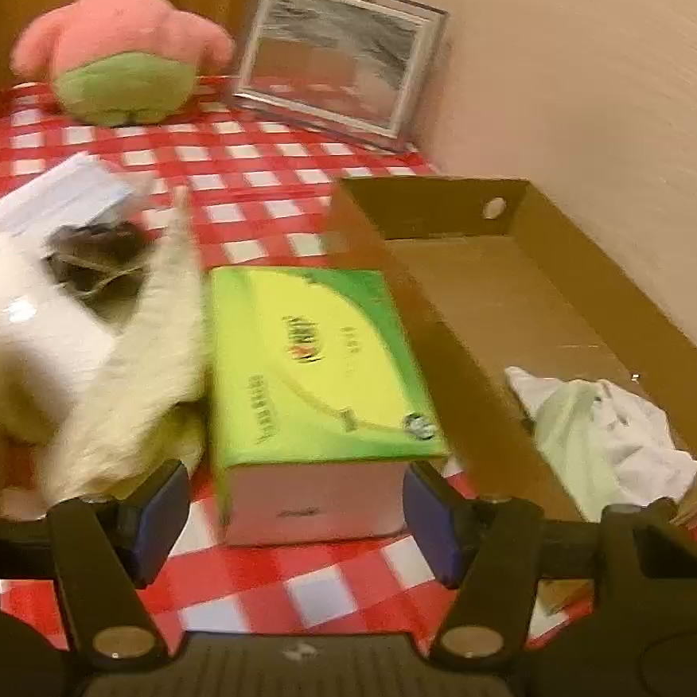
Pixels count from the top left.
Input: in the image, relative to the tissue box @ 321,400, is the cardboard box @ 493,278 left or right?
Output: right
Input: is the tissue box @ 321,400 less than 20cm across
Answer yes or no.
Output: yes
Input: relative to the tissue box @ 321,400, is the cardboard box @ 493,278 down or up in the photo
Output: up
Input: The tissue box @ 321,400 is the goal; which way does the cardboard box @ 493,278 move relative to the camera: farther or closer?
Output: closer
